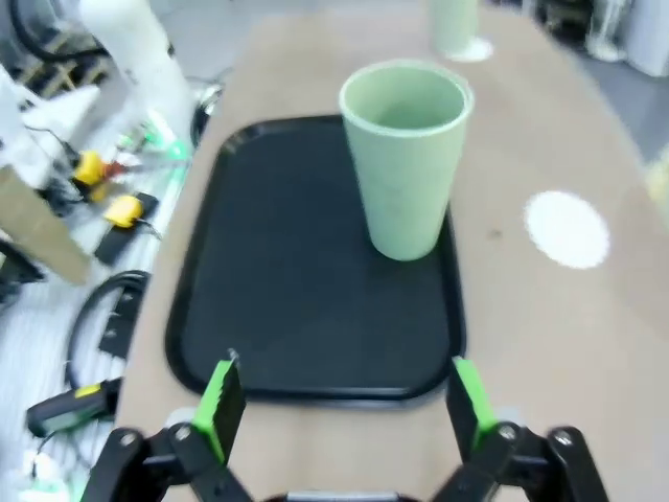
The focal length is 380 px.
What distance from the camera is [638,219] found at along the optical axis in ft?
1.108

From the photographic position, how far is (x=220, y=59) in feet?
7.410

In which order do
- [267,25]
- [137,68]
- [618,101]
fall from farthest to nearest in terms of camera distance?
[618,101] > [267,25] > [137,68]

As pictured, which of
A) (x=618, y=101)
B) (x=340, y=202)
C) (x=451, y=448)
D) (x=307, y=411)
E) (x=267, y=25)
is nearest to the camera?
(x=451, y=448)

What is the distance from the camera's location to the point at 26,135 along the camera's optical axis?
2.494 ft

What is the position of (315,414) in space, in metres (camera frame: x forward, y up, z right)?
(0.286, -0.119, -0.017)

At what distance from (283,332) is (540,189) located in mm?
310

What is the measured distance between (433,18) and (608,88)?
83.13 inches

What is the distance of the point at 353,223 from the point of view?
0.377 m

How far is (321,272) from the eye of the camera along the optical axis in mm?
353

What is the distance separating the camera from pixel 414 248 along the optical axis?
327 millimetres

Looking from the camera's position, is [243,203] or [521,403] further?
[243,203]

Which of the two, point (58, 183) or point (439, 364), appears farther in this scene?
point (58, 183)

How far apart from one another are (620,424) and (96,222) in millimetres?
850

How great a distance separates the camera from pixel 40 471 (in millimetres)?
363

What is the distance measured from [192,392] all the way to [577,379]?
1.079ft

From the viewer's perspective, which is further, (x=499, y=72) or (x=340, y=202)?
(x=499, y=72)

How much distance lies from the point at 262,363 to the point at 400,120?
23.2 cm

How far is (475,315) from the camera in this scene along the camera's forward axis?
0.312 meters

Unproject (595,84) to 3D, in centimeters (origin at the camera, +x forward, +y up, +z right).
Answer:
(177.2, 111.9, 160.1)

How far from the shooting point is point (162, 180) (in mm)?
668

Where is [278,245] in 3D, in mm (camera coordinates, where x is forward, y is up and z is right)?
(375, 20, -58)

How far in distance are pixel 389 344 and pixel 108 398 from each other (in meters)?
0.376
